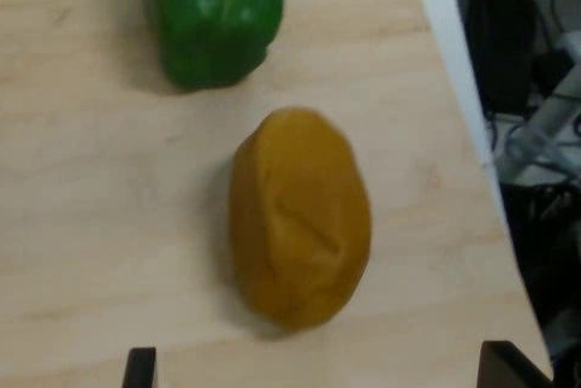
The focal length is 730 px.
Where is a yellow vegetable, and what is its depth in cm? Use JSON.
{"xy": [298, 197], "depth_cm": 27.6}
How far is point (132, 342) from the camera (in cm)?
29.8
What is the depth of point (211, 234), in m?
0.317
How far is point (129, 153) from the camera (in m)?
0.326
